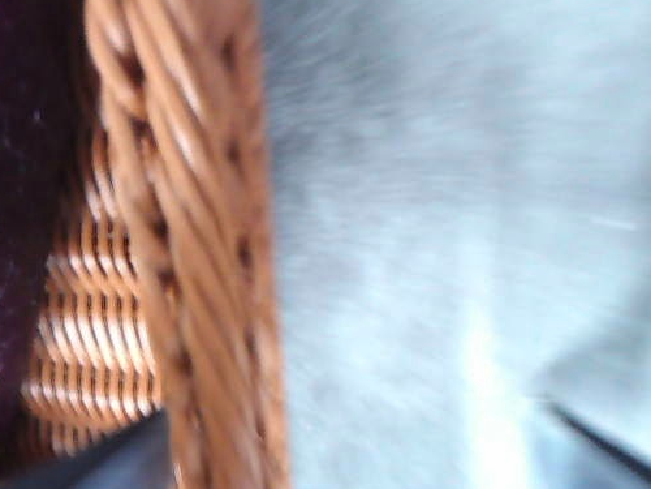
The lateral correction needed for the dark purple eggplant is to the left.
Relative to the jaws, the side-to-side position of the brown wicker basket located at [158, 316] is 1.6 in to the left.
Measured from the camera, the brown wicker basket is 4.4 in away.
